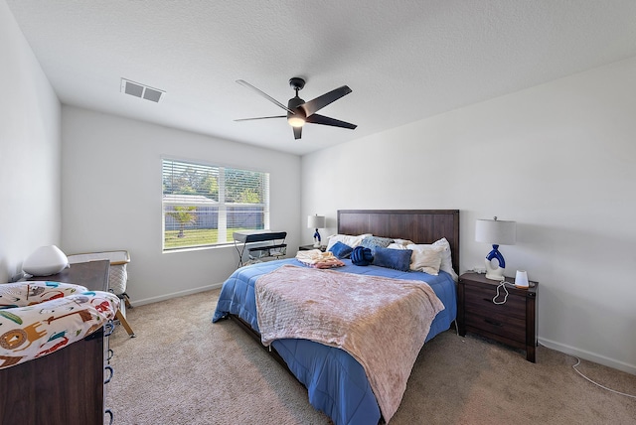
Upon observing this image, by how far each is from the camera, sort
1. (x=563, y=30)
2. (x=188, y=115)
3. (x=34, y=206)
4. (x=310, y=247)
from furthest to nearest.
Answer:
(x=310, y=247), (x=188, y=115), (x=34, y=206), (x=563, y=30)

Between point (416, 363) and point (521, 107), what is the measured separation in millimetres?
2749

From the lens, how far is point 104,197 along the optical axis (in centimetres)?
311

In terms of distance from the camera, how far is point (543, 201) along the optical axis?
2387 millimetres

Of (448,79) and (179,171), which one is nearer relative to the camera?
(448,79)

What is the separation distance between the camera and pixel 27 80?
6.08 feet

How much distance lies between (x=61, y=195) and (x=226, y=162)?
2057 mm

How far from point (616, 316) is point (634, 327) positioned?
11cm

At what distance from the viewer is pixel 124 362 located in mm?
2100

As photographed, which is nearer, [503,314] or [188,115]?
[503,314]

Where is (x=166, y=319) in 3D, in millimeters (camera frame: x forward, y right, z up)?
(2902, -1822, -1284)

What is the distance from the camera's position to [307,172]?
203 inches

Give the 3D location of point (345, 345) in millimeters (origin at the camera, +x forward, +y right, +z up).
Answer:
(1402, 159, -771)

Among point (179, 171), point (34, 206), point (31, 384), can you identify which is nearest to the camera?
point (31, 384)

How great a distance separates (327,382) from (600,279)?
2.56m

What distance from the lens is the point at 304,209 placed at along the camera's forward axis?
5.23 m

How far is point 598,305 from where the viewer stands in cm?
213

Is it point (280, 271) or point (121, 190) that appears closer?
point (280, 271)

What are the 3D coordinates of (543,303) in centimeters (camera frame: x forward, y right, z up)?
(239, 223, -90)

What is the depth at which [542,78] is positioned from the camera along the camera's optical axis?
7.52 feet

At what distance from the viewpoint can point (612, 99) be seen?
2.07 m

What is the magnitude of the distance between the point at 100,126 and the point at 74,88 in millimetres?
638

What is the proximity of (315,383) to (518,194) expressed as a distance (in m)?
2.67
